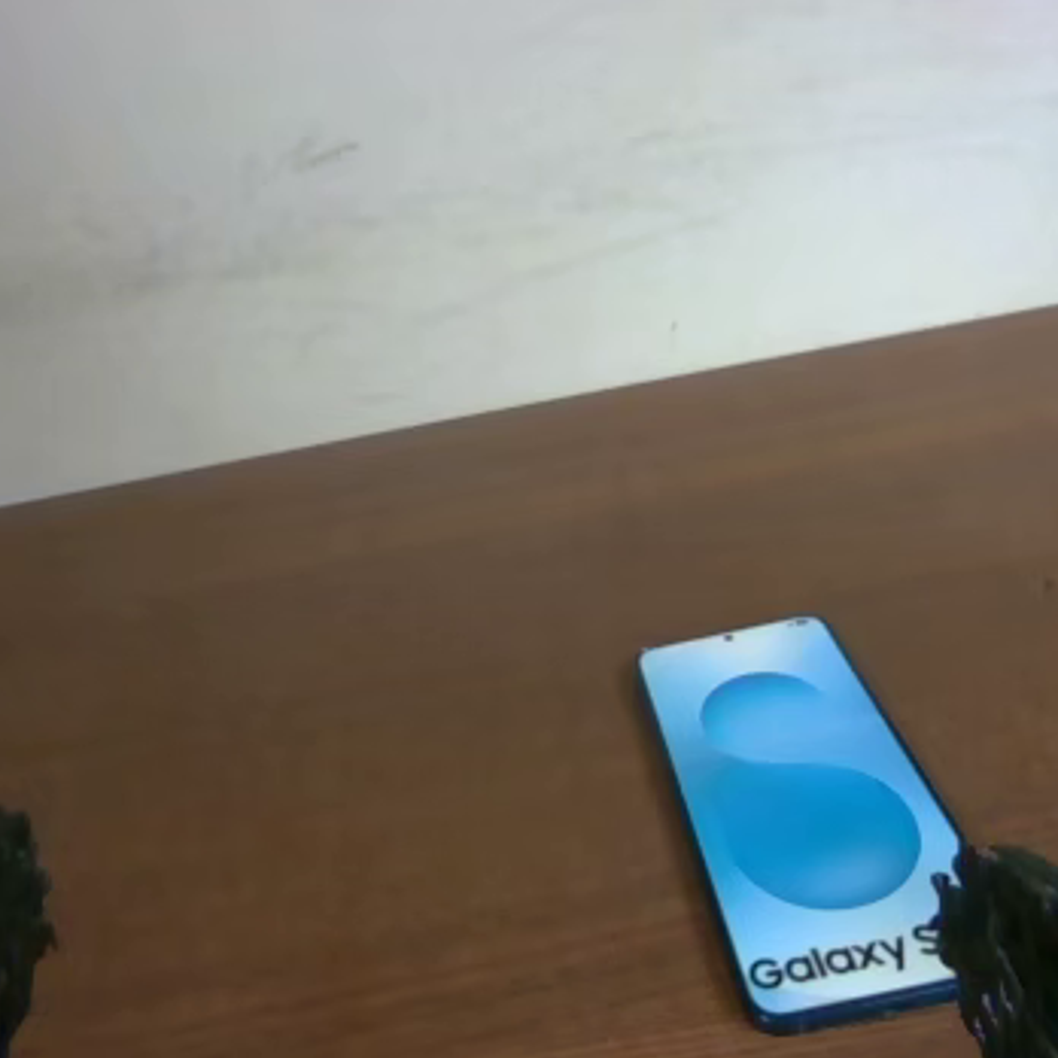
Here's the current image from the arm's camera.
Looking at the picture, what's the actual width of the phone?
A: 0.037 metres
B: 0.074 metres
B
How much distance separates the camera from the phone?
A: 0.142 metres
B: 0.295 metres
B
